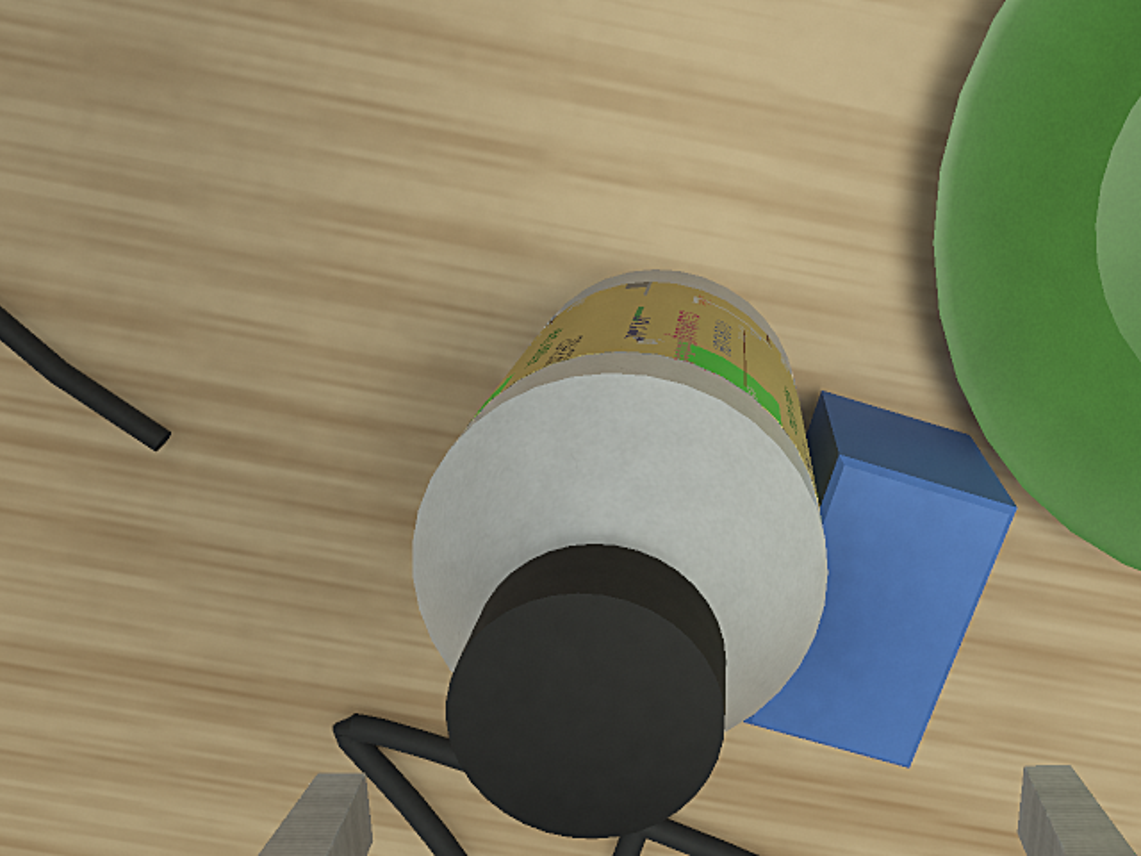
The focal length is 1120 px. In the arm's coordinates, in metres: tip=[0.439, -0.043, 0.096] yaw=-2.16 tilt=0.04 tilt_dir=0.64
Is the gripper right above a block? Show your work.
Block: at (890, 576)
Where the gripper would land: (701, 731)
Offset right in the image ≈ 0.032 m
Offset up in the image ≈ -0.001 m
Image right, in the arm's axes = (cos(yaw), sin(yaw)) = (cos(-2.16), sin(-2.16)) = (-0.556, -0.831)
Image up, in the arm's axes = (-sin(yaw), cos(yaw)) = (0.831, -0.556)
Move = offset right × image right + offset up × image up = 0.032 × (-0.556, -0.831) + (-0.001) × (0.831, -0.556) = (-0.019, -0.026) m
New position = tip + move = (0.439, -0.043) + (-0.019, -0.026) = (0.420, -0.069) m
Distance to move = √((-0.019)² + (-0.026)²) = 0.032 m
Lined up (within 0.02 m)? 0.032 ≥ 0.02, so no
